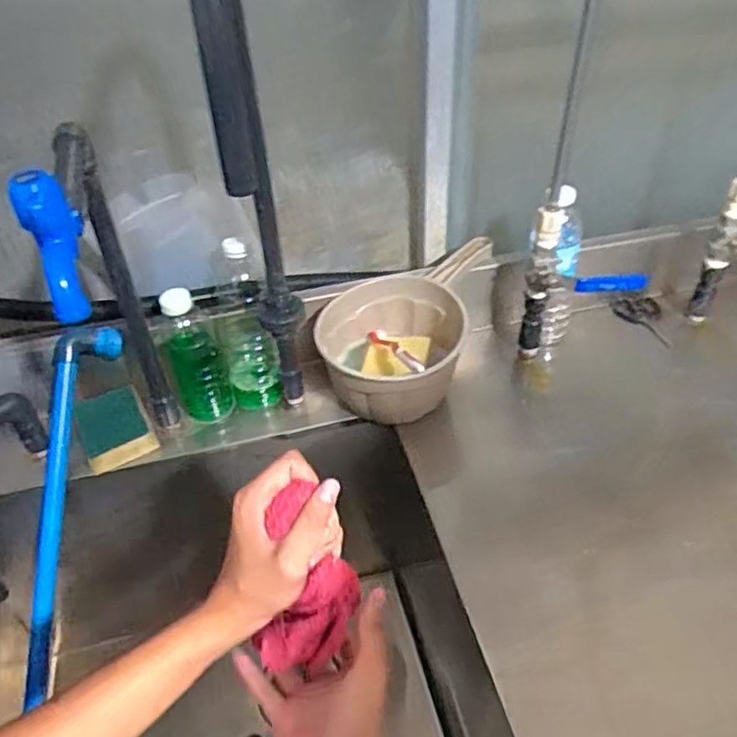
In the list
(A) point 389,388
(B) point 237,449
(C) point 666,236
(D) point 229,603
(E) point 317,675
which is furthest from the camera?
(C) point 666,236

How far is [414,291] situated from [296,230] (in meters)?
0.20

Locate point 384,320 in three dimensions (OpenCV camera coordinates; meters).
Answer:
(0.020, -0.060, 0.804)

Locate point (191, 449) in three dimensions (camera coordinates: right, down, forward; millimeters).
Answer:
(-206, 94, 748)

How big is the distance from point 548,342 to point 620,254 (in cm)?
15.6

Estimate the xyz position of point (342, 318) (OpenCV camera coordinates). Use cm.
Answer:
(-3.3, -6.2, 79.6)

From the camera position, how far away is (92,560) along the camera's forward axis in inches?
31.76

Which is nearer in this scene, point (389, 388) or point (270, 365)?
point (389, 388)

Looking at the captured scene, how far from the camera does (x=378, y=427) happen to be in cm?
75.7

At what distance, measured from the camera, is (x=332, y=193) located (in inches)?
33.15

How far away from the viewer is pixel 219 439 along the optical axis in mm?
758

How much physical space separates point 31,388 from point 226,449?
23.8cm

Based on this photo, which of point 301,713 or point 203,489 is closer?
point 301,713

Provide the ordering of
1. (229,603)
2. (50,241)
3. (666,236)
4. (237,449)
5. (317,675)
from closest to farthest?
1. (50,241)
2. (229,603)
3. (317,675)
4. (237,449)
5. (666,236)

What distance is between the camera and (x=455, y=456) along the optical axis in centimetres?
81.2

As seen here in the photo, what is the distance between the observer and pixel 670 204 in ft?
2.92

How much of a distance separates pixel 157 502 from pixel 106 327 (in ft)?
0.72

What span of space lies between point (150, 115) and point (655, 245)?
2.183 feet

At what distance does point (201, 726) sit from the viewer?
0.84 meters

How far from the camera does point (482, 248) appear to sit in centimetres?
82.0

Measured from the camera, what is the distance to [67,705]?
15.00 inches

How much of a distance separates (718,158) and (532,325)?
1.137ft

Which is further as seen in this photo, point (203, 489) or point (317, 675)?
point (203, 489)
